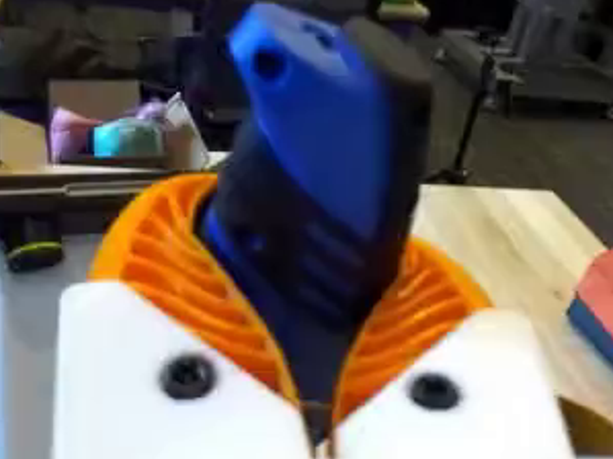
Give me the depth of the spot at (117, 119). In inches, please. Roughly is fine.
44 inches

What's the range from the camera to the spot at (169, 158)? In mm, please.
1080 millimeters

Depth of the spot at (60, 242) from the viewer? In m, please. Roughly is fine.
0.28 meters

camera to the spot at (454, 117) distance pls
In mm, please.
3688 millimeters

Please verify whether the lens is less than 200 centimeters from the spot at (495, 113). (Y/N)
N

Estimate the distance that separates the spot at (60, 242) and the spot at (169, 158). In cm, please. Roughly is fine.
81 centimeters

